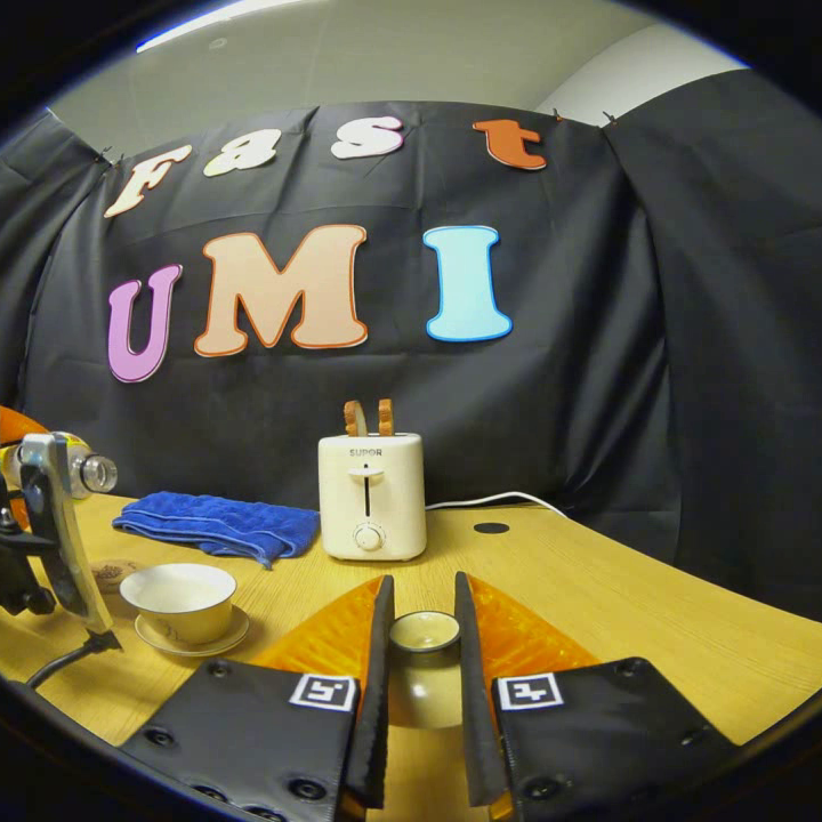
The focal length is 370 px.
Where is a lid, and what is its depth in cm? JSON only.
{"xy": [425, 631], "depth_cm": 11.0}
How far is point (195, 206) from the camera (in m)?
0.685
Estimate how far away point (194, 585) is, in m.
0.215
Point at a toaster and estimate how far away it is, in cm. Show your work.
Location: (372, 496)
Edges: (318, 484), (423, 480)
Apparent span = √((423 − 318)² + (484 − 480)²) = 105 px
Real span ≈ 12.9 cm
Distance = focal length × real span / apparent span = 370 × 12.9 / 105 = 45.5 cm
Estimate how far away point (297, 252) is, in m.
0.721
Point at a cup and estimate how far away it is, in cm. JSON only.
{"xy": [178, 598], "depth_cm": 19.4}
